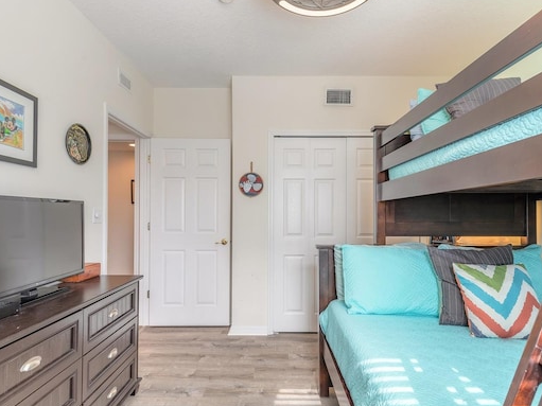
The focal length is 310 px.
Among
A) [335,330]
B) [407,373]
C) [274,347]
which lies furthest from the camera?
[274,347]

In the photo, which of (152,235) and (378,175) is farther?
(152,235)

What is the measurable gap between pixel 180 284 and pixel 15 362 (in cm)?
227

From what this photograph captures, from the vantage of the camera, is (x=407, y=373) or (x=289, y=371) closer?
(x=407, y=373)

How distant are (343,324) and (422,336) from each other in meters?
0.36

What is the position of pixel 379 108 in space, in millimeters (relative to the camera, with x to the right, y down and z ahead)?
(1112, -965, 3146)

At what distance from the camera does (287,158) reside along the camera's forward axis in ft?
10.5

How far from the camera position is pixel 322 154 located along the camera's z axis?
3.21 m

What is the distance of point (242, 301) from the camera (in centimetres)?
309

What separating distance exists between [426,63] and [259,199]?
2030 mm

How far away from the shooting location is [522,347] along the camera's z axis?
123cm

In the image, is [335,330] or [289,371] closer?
[335,330]

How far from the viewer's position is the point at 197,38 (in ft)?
8.13

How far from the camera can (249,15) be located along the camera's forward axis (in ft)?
7.17

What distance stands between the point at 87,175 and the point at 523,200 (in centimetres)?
312

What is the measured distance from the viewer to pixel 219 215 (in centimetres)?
335

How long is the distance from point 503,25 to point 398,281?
210cm

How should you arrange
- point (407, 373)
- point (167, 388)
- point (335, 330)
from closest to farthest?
point (407, 373) < point (335, 330) < point (167, 388)

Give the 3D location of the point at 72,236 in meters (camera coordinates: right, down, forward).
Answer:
(-1.11, 0.19, 1.74)

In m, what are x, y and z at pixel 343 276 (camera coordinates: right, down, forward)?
(0.43, 0.44, 1.80)

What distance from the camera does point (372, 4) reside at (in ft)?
6.72

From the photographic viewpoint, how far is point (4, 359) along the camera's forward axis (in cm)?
102

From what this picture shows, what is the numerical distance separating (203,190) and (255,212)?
670mm
